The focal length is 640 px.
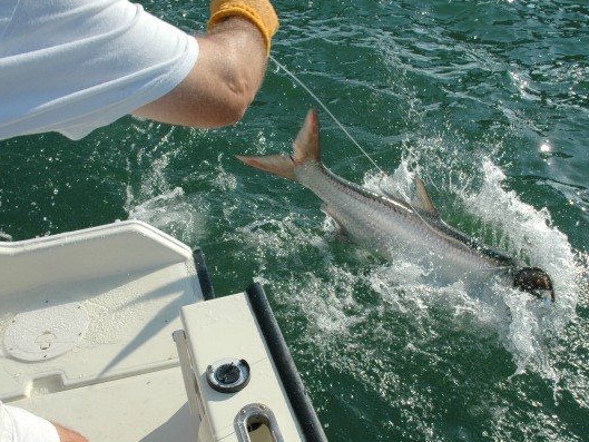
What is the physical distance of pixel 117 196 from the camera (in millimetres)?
4582

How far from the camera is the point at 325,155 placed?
5.14 m

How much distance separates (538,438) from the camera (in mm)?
3231

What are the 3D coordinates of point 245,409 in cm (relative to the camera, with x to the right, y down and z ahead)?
(-14, 55, 188)

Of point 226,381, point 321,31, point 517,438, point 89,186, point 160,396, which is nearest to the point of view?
point 226,381

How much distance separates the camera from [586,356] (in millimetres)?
3675

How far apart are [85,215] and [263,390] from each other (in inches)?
114

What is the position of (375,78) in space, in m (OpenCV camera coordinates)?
(0.76, -1.34, 6.07)

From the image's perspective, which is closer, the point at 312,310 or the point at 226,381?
the point at 226,381

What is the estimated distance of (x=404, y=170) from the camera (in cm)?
491

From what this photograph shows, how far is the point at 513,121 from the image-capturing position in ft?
18.6

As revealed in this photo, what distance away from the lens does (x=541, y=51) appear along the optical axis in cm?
680

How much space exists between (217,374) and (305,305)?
1862 millimetres

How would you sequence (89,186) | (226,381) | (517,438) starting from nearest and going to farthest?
(226,381), (517,438), (89,186)

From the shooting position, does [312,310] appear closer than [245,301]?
No

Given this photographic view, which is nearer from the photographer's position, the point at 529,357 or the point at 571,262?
the point at 529,357

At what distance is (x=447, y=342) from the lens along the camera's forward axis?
371 cm

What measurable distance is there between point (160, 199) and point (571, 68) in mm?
4414

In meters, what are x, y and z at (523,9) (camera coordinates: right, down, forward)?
(2.68, -2.47, 7.64)

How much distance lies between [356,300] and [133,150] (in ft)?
7.34

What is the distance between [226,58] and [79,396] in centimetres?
156

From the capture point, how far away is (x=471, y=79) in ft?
20.5

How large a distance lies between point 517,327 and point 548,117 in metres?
2.72
